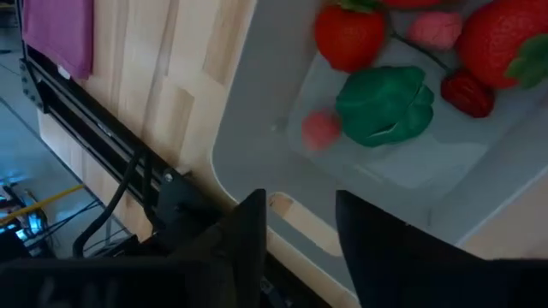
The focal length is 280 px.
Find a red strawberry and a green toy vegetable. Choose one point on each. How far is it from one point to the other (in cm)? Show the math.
Red strawberry: pixel (351, 31), depth ≈ 15.1 cm
Green toy vegetable: pixel (385, 98), depth ≈ 14.0 cm
Difference across the image ≈ 4.2 cm
Depth difference = 15.1 - 14.0 = 1.1 cm
Total distance = √(difference across the image² + depth difference²) = √(4.2² + 1.1²) = 4.3 cm
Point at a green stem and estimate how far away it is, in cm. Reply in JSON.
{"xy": [395, 35], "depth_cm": 16.7}
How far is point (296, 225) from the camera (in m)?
0.26
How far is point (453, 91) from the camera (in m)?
0.15
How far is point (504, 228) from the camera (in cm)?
17.4
